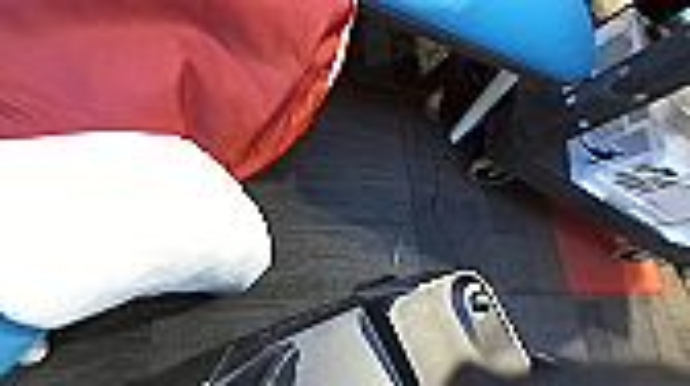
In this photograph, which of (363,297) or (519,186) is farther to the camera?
(519,186)

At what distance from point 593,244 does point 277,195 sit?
1.212 meters

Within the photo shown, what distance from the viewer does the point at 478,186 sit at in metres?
1.193

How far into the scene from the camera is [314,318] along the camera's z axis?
0.589 metres

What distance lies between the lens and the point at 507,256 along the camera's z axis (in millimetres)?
1144

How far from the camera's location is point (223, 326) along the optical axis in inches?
27.87

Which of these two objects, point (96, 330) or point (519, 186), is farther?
point (519, 186)

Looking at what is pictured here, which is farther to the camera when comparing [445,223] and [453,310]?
[445,223]

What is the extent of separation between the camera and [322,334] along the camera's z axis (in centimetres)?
56.6

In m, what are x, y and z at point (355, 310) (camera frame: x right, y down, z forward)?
(0.025, 0.178, 0.611)

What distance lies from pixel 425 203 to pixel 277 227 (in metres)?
0.453

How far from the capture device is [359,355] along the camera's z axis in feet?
1.872

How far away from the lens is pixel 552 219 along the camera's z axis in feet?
4.279

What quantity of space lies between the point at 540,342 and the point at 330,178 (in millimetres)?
790

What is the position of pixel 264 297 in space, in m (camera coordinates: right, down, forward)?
(-0.158, 0.200, 0.776)

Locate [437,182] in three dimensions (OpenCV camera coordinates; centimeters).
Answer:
(29.6, -6.2, 111.8)

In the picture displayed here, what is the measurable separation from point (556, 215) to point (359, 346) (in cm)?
107.3

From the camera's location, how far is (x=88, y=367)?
0.585 metres

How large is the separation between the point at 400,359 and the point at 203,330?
1.208 feet

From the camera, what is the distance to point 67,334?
23.23 inches

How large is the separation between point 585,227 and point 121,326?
4.930ft
